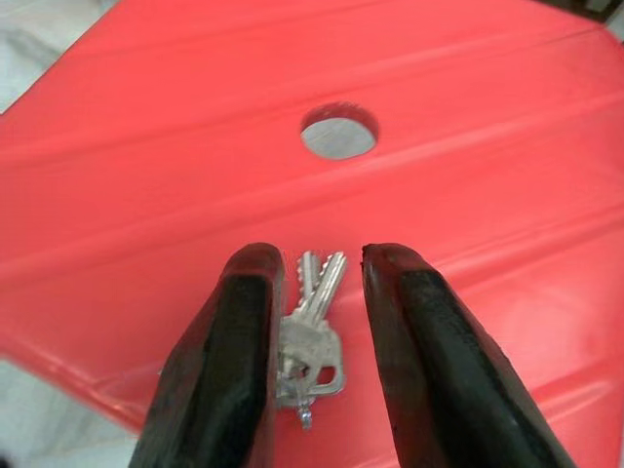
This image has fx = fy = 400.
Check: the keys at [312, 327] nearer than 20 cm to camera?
yes

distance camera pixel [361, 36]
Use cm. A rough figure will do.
18 cm

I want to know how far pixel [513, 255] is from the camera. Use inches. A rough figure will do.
5 in

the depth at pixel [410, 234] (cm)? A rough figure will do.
14 cm

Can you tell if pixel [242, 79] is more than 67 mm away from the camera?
yes

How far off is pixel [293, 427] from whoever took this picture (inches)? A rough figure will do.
4 in

